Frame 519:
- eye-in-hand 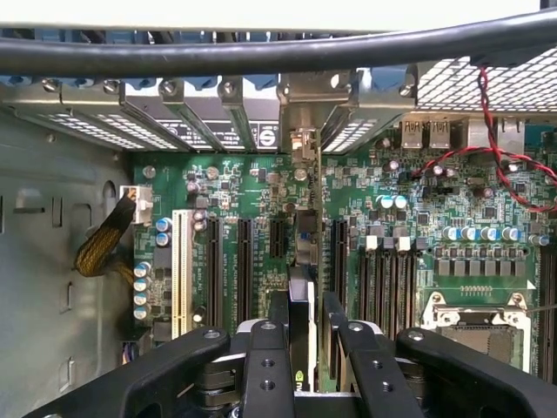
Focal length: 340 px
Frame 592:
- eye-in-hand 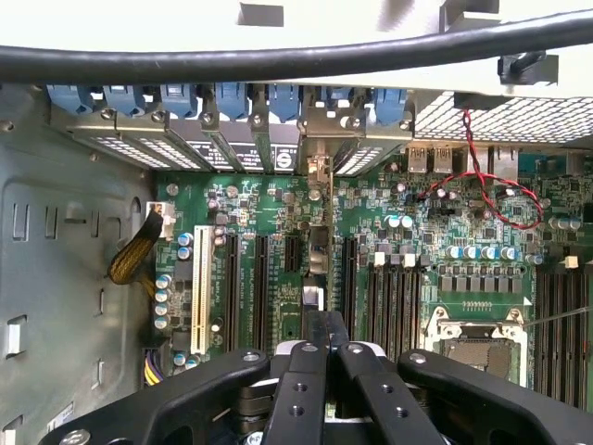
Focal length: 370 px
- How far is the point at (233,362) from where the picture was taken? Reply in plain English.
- The camera is 4.0in from the point at (233,362).
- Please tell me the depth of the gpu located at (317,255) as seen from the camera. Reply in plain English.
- Estimated at 7.8in.
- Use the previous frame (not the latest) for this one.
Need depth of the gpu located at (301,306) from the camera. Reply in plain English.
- About 5.6in from the camera.
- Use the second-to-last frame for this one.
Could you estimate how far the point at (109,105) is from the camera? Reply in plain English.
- That's 4.6in.
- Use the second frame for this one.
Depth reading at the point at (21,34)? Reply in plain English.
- Close to 4.0in.
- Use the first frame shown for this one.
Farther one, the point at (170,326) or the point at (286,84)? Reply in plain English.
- The point at (170,326) is more distant.
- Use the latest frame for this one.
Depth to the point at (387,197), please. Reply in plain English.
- Close to 10.3in.
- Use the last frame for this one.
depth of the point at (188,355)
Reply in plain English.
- That's 9.9in.
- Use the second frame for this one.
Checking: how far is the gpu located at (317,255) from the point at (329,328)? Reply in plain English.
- I get 2.6in.
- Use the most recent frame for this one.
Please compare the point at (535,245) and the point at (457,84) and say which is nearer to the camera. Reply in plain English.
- The point at (457,84) is in front.
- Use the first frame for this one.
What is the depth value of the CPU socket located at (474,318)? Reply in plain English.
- About 9.0in.
